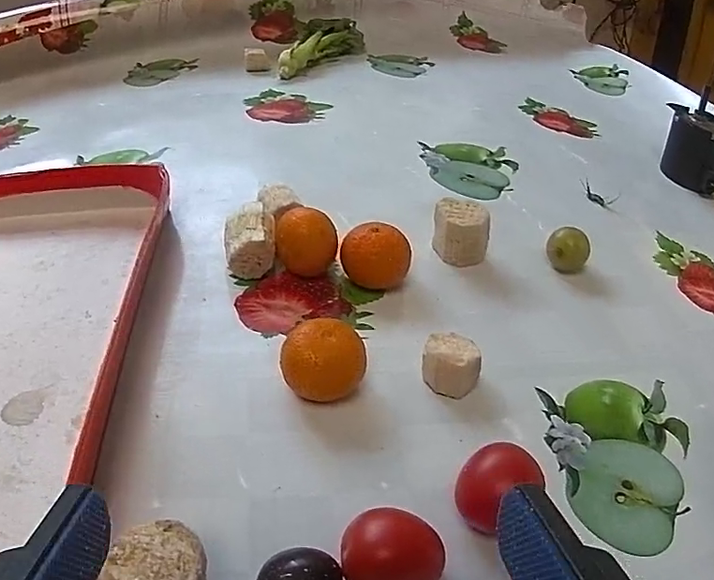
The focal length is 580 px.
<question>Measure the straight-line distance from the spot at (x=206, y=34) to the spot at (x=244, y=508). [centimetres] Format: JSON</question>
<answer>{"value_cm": 62.8}</answer>
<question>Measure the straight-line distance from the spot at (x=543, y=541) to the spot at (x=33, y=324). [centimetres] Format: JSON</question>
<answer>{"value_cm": 25.8}</answer>
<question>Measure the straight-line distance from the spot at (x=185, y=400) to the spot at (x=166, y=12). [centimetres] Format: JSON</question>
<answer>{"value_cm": 57.9}</answer>
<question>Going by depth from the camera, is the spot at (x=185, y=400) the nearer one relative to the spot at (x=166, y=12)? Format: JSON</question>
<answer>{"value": true}</answer>
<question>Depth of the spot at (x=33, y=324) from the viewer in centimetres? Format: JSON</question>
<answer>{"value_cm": 25.8}</answer>
